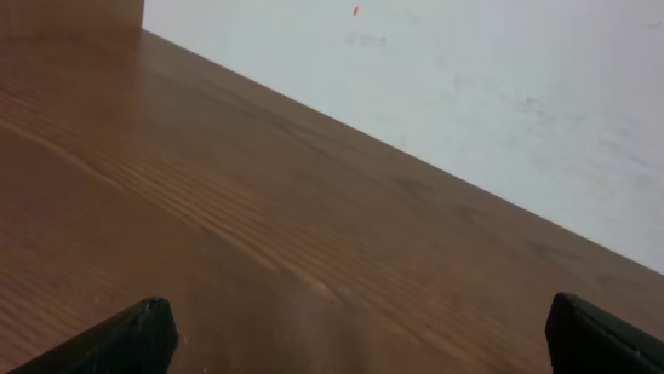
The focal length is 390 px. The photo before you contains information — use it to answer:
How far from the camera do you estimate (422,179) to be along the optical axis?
0.569m

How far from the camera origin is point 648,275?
1.825 feet

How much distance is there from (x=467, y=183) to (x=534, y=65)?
197 mm

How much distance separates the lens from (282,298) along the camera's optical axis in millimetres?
317

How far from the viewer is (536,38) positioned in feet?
1.619

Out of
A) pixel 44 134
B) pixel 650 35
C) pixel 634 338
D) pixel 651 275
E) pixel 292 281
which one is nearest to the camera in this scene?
pixel 634 338

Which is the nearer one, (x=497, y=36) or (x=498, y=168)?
(x=497, y=36)

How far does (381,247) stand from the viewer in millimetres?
409

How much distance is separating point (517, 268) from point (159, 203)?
39.8 cm

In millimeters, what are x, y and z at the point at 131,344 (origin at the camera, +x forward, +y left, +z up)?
(81, 40, -31)

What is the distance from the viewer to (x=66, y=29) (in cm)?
56.9

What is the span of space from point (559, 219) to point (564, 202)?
30mm

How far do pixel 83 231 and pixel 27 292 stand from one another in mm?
61

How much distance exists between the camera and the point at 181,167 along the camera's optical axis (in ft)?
1.354

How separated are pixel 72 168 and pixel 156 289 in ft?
0.516

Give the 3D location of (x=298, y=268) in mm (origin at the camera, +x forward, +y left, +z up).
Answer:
(349, 29, -71)

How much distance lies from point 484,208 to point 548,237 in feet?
0.334

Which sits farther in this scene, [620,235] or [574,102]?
[620,235]

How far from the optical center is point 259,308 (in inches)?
11.95

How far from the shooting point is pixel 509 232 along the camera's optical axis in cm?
52.3

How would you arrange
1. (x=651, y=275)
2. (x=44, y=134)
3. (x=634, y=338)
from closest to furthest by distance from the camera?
1. (x=634, y=338)
2. (x=44, y=134)
3. (x=651, y=275)

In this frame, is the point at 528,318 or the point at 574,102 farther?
the point at 574,102

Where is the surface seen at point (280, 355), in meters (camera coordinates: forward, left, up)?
(0.277, 0.035, -0.117)
